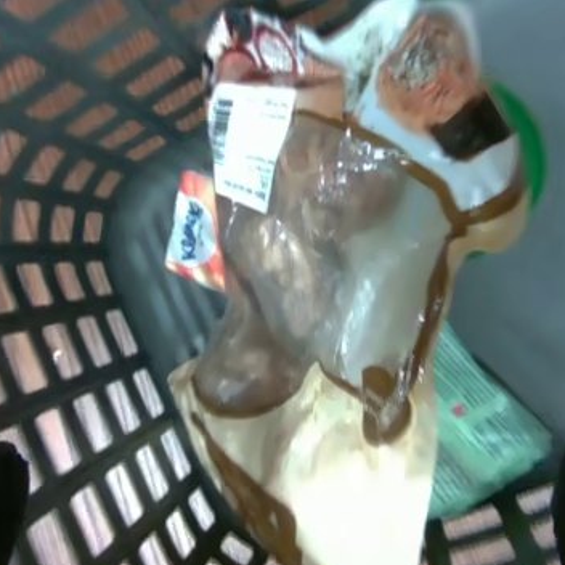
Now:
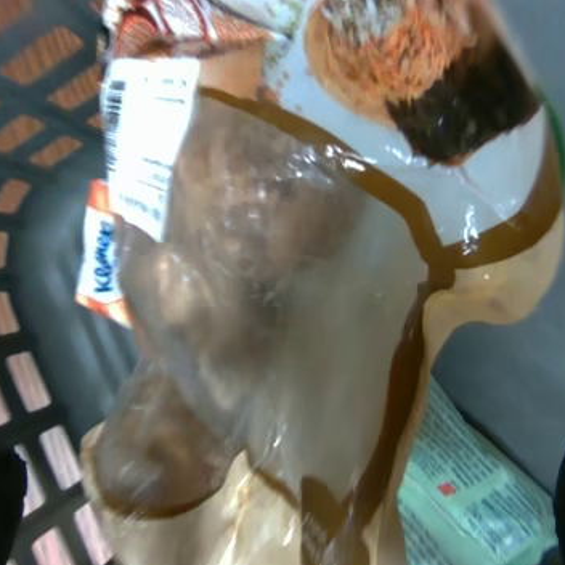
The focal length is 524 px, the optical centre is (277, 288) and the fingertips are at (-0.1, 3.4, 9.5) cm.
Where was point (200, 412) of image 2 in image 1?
[281, 339]
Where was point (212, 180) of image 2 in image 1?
[309, 171]
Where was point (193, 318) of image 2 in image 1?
[286, 266]
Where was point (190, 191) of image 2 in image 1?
[291, 178]
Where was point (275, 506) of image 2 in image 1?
[341, 397]
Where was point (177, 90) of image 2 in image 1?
[278, 109]
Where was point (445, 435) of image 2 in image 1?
[458, 368]
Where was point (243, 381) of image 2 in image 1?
[316, 312]
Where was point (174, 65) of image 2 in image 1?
[274, 91]
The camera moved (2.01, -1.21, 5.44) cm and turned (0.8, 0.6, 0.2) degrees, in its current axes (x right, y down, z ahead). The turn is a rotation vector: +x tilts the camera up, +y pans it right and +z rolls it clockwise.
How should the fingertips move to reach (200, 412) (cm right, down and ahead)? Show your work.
In image 1: (281, 339)
Lens distortion: small
With the camera's turn undone = (281, 339) rotated by (-0.8, -0.6, -0.2) degrees = (276, 346)
Shift in x = 276 - 200 = 76 px
Pixels from centre = 276 - 277 = -1 px
Depth = (focal length × move right - pixels from centre × move ahead) / shift = (524 × 2.01 - (-1) × 5.44) / 76 = (1053.24 - (-5.44)) / 76 = 1058.68 / 76 = 13.9 cm
Right of the camera = (x - centre x) × depth / focal length = (200 - 277) × 13.9 / 524 = -2.0 cm
Down from the camera = (y - centre y) × depth / focal length = (412 - 288) × 13.9 / 524 = 3.3 cm
Offset = (right, down, depth) - fingertips = (-2.0, 3.3, 13.9) - (-0.1, 3.4, 9.5) = (-1.9, -0.1, 4.4) cm
Between the fingers? no
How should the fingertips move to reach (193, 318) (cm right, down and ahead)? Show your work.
In image 1: (286, 266)
Lens distortion: small
With the camera's turn undone = (286, 266) rotated by (-0.8, -0.6, -0.2) degrees = (280, 273)
Shift in x = 280 - 193 = 87 px
Pixels from centre = 280 - 277 = 3 px
Depth = (focal length × move right - pixels from centre × move ahead) / shift = (524 × 2.01 - 3 × 5.44) / 87 = (1053.24 - 16.32) / 87 = 1036.92 / 87 = 11.9 cm
Right of the camera = (x - centre x) × depth / focal length = (193 - 277) × 11.9 / 524 = -1.9 cm
Down from the camera = (y - centre y) × depth / focal length = (318 - 288) × 11.9 / 524 = 0.7 cm
Offset = (right, down, depth) - fingertips = (-1.9, 0.7, 11.9) - (-0.1, 3.4, 9.5) = (-1.8, -2.7, 2.4) cm
Between the fingers? no
